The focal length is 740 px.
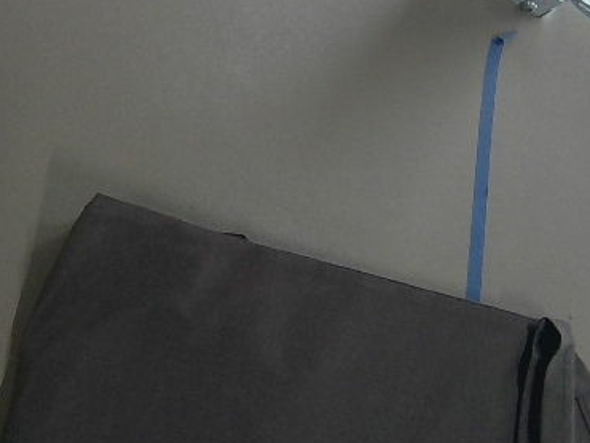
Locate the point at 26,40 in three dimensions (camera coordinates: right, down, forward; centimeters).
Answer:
(-11.6, -7.8, 31.0)

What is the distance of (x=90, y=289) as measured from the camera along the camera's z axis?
0.30 meters

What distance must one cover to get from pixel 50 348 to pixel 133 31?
0.15 metres

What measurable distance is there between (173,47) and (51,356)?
15.3cm

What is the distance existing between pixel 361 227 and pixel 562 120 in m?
0.18

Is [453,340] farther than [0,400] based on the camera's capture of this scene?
Yes

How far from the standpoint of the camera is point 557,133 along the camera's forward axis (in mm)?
480

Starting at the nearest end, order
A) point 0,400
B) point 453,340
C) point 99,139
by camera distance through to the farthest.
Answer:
1. point 0,400
2. point 99,139
3. point 453,340

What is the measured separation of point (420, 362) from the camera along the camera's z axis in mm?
384

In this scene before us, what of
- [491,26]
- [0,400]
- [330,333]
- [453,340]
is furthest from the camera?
[491,26]

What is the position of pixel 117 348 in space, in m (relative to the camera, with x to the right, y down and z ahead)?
(-0.072, 0.052, 0.303)

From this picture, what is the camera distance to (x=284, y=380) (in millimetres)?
342

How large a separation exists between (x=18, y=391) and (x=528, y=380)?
0.885ft

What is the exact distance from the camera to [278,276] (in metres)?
0.35

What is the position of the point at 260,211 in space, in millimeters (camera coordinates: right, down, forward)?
(-16, -5, 355)

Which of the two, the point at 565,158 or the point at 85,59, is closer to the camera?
the point at 85,59

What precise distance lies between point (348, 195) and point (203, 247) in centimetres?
8.9

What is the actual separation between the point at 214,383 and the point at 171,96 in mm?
131

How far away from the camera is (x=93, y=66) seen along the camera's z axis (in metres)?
0.32

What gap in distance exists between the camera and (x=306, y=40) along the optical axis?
0.39m

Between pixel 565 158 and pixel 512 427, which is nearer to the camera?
pixel 512 427

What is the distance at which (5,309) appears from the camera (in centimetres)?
28.4

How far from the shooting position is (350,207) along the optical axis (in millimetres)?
382
